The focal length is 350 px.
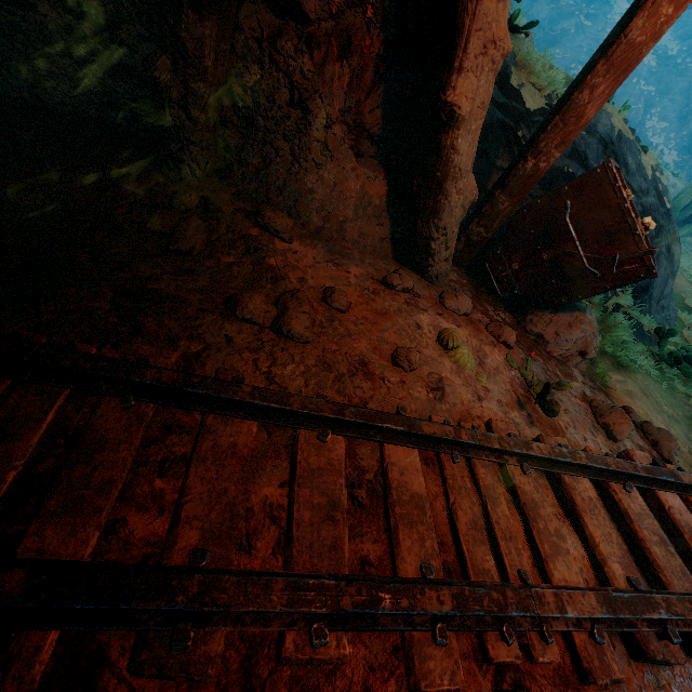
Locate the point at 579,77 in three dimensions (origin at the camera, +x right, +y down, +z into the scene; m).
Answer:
(1.70, -1.96, 2.52)

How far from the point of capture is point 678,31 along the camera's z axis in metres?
41.0

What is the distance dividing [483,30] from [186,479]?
107 inches

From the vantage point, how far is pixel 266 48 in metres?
2.22

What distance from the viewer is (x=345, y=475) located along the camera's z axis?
5.01 ft

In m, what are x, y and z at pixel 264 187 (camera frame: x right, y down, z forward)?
(-0.62, -1.20, 2.63)

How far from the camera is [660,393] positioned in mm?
4422

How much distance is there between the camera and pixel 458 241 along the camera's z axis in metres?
3.43

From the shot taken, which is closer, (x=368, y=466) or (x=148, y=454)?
(x=148, y=454)

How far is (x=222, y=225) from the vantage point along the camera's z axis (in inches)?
92.3

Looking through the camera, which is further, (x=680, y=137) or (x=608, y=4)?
(x=608, y=4)

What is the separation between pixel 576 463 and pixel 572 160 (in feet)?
14.4

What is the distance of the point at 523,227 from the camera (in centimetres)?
322

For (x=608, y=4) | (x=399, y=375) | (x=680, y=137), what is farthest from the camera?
(x=608, y=4)

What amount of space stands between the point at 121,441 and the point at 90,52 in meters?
2.68

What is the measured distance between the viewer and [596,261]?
9.61ft

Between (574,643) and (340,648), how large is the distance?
1021mm

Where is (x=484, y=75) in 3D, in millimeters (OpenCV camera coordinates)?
(842, -1641, 2096)

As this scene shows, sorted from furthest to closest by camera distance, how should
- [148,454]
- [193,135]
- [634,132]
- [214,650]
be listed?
[634,132]
[193,135]
[148,454]
[214,650]

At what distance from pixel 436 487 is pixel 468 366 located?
39.8 inches

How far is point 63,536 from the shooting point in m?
1.04

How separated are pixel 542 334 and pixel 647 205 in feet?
13.6

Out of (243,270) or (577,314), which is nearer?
(243,270)
